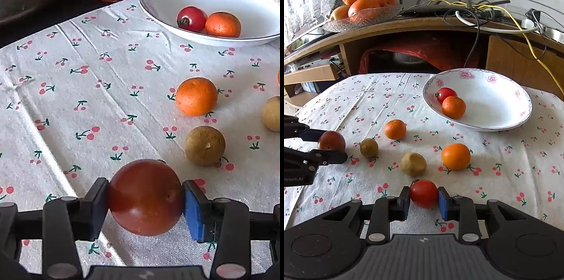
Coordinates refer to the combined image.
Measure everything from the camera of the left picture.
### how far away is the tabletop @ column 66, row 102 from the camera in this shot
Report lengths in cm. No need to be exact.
24cm

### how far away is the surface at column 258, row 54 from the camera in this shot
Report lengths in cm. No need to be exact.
26cm

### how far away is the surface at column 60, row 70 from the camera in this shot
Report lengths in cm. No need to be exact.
26cm

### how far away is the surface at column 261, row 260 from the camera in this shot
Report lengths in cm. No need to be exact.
14cm

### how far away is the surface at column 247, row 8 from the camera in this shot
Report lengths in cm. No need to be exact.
30cm

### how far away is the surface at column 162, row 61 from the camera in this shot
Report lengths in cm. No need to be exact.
26cm

